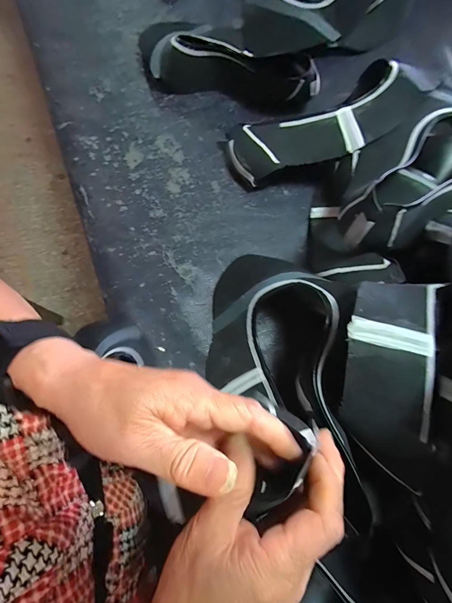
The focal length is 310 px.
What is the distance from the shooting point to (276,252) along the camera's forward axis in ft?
1.24

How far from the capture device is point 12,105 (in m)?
1.48

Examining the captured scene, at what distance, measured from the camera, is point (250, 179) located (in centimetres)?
37.7

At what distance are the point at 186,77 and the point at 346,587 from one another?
1.934ft

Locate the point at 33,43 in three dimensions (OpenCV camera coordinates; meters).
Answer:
(-0.291, -0.391, 0.470)

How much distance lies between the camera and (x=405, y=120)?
12.78 inches

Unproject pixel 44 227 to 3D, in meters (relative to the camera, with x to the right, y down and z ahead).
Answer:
(-0.693, -0.282, 1.187)

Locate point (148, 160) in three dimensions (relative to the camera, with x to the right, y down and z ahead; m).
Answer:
(-0.102, -0.186, 0.409)

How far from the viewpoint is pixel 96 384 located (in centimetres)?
15.9

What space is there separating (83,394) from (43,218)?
1.28 metres

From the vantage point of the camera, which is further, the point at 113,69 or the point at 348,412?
the point at 113,69

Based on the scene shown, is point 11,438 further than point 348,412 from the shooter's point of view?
No

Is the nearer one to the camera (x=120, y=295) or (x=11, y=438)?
(x=11, y=438)

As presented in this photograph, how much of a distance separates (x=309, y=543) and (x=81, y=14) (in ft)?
2.34

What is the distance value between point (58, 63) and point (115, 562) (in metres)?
0.62

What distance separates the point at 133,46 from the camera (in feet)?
1.54

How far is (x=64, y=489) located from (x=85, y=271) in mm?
1053

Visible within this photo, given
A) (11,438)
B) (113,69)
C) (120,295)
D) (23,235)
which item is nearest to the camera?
(11,438)

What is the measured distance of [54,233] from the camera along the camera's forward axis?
1181mm

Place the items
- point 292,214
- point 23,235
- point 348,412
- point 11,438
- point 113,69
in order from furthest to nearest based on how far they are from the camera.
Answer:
point 23,235, point 113,69, point 292,214, point 348,412, point 11,438

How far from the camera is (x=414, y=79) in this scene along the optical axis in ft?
1.12

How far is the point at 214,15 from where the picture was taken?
0.48 m

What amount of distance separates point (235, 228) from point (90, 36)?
39.0 centimetres
